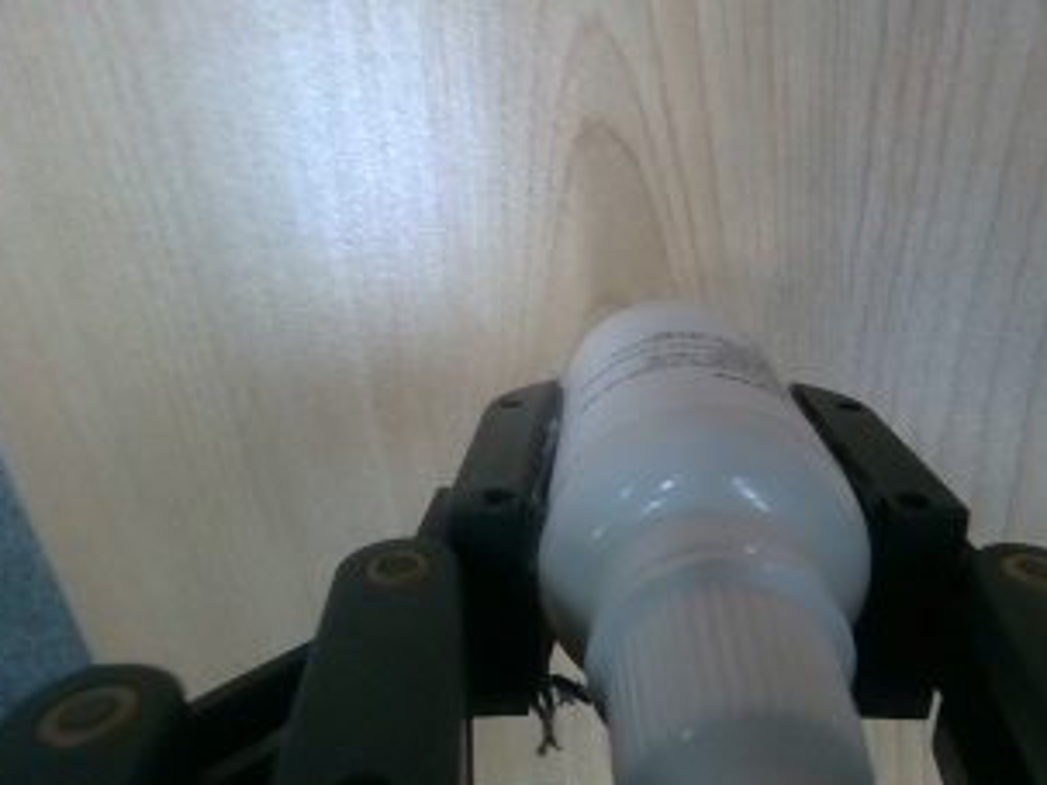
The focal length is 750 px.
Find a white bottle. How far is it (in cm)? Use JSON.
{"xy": [703, 565], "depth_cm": 6.4}
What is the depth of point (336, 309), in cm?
13.9
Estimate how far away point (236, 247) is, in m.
0.13
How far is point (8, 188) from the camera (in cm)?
12.9
